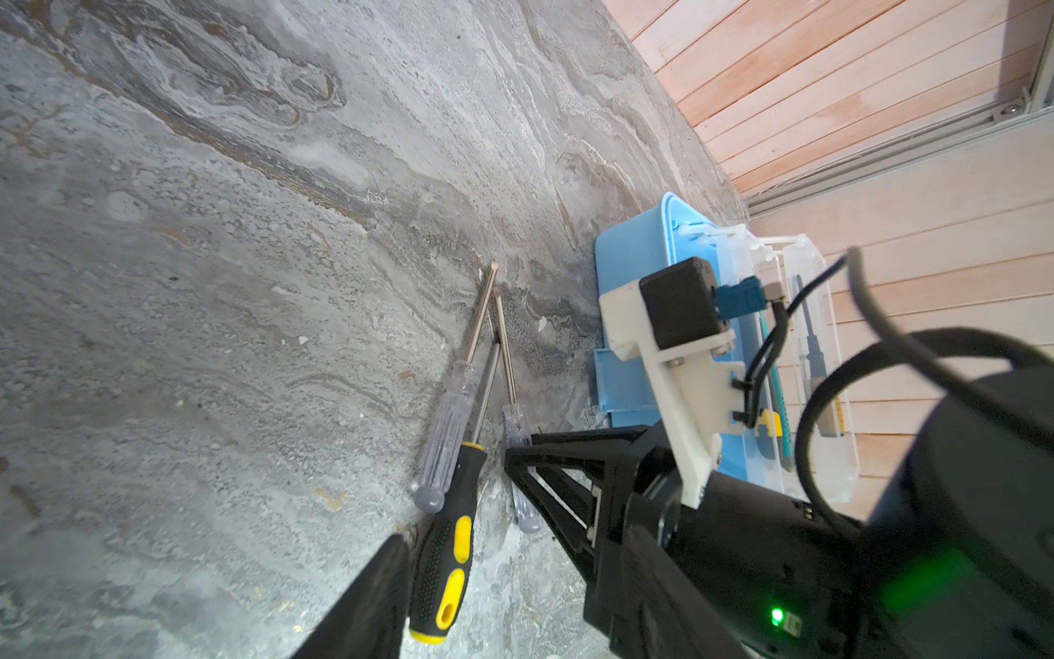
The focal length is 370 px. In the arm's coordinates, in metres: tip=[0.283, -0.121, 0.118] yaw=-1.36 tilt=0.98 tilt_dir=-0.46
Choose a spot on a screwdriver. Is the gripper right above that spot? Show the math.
Screwdriver: pixel (430, 486)
Spot straight below the gripper: (354, 503)
Gap right in the image ≈ 0.037 m
Gap up in the image ≈ 0.004 m
Image right, in the arm's axes = (cos(yaw), sin(yaw)) = (cos(-1.36), sin(-1.36)) = (0.209, -0.978)
Image up, in the arm's axes = (-sin(yaw), cos(yaw)) = (0.978, 0.209)
Move = gap right * image right + gap up * image up = 0.037 * (0.209, -0.978) + 0.004 * (0.978, 0.209) = (0.012, -0.035) m
Goal = tip + move = (0.283, -0.121) + (0.012, -0.035) = (0.295, -0.156) m
Length of the move = sqrt(0.012^2 + (-0.035)^2) = 0.037 m
Lined up (within 0.02 m)? 0.037 >= 0.02, so no
